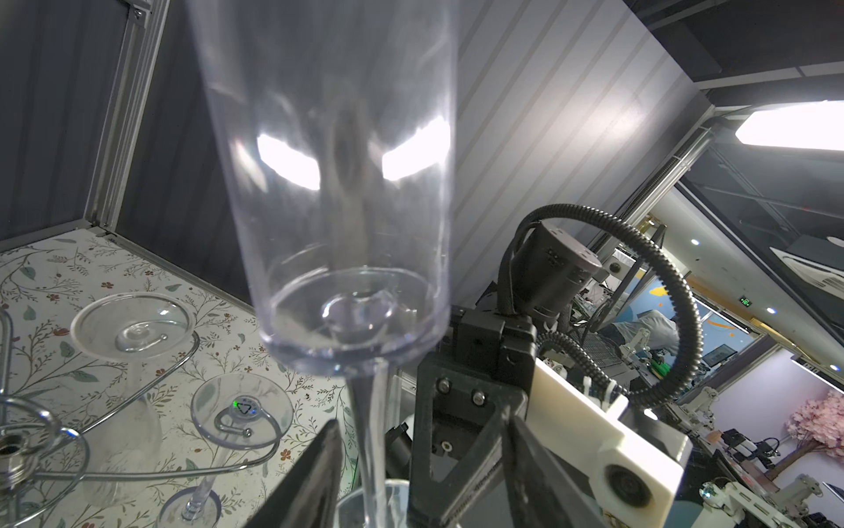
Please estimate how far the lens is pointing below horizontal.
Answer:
19 deg
